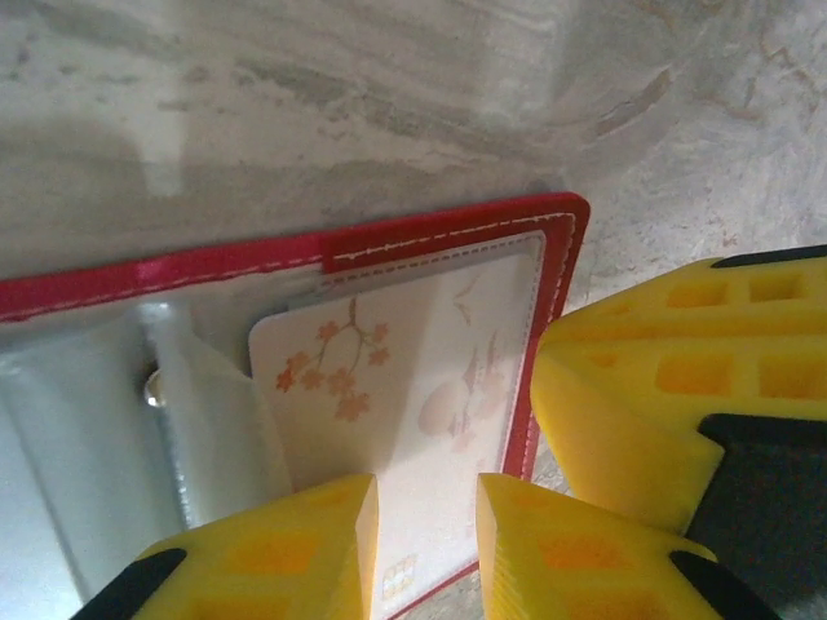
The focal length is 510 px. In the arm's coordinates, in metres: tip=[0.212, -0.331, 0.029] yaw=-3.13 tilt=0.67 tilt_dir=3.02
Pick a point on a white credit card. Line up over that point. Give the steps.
White credit card: pixel (414, 389)
Going straight down, the gripper lands at: (402, 475)
Offset right in the picture ≈ 0.003 m
Offset up in the picture ≈ 0.020 m
Picture right, in the arm's axes = (cos(yaw), sin(yaw)) = (cos(-3.13), sin(-3.13)) = (-1.000, -0.012)
Picture up, in the arm's axes = (-sin(yaw), cos(yaw)) = (0.012, -1.000)
Move = offset right * picture right + offset up * picture up = 0.003 * (-1.000, -0.012) + 0.020 * (0.012, -1.000) = (-0.003, -0.020) m
Goal = tip + move = (0.212, -0.331) + (-0.003, -0.020) = (0.209, -0.351) m
Distance to move = sqrt((-0.003)^2 + (-0.020)^2) = 0.02022 m
Lined up to begin with (within 0.02 m)? 0.02022 >= 0.02, so no
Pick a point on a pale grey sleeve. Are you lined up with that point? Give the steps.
Pale grey sleeve: pixel (78, 428)
Going straight down, the gripper lands at: (402, 475)
Offset right in the picture ≈ -0.045 m
Offset up in the picture ≈ 0.036 m
Picture right, in the arm's axes = (cos(yaw), sin(yaw)) = (cos(-3.13), sin(-3.13)) = (-1.000, -0.012)
Picture up, in the arm's axes = (-sin(yaw), cos(yaw)) = (0.012, -1.000)
Move = offset right * picture right + offset up * picture up = -0.045 * (-1.000, -0.012) + 0.036 * (0.012, -1.000) = (0.045, -0.035) m
Goal = tip + move = (0.212, -0.331) + (0.045, -0.035) = (0.257, -0.366) m
Distance to move = sqrt(0.045^2 + (-0.035)^2) = 0.057 m
Lined up (within 0.02 m)? 0.057 >= 0.02, so no
